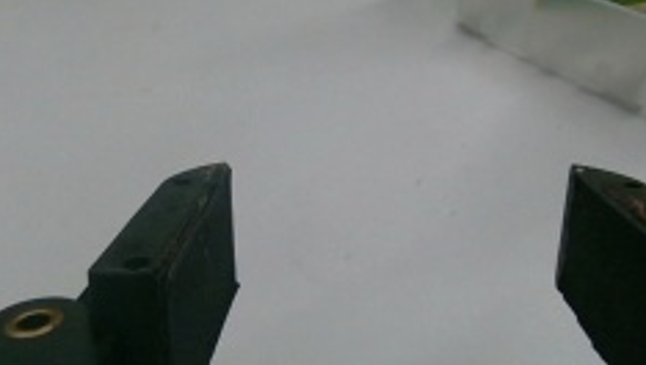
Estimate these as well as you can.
Give me the depth of the point at x=553, y=355. Measure in m. 0.202
whats closer to the camera the point at x=340, y=283 or the point at x=95, y=48 point at x=340, y=283
Along the viewing direction, how far away is the point at x=517, y=272 (m)? 0.229
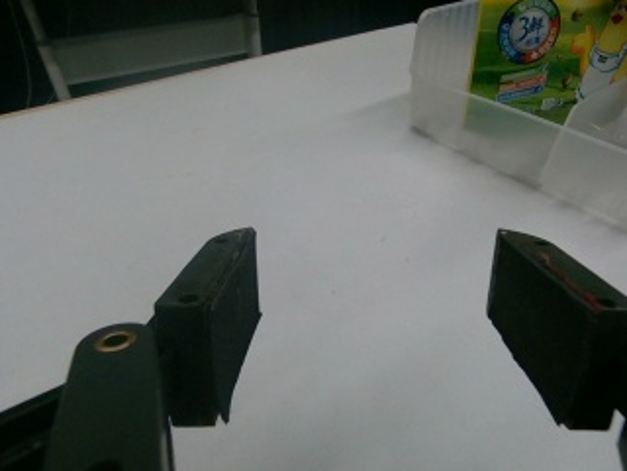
Give me the depth of the pouch at x=555, y=50. Measure in m. 0.299
whats closer to the camera the point at x=586, y=85 or the container at x=602, y=167 container at x=602, y=167
Along the viewing direction, how far away is the point at x=132, y=205 (m)? 0.293
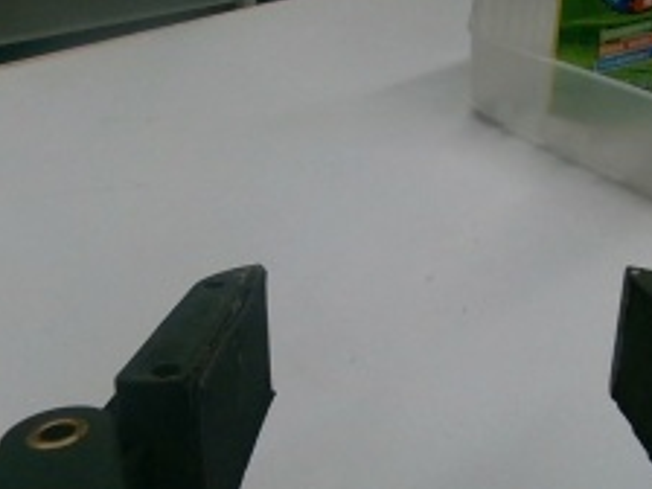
Give me the depth of the point at x=85, y=39. Measure in m. 1.655
whats closer to the camera the point at x=62, y=94 or the point at x=132, y=446 point at x=132, y=446
Along the viewing direction, how far away is the point at x=371, y=455 (m)? 0.199
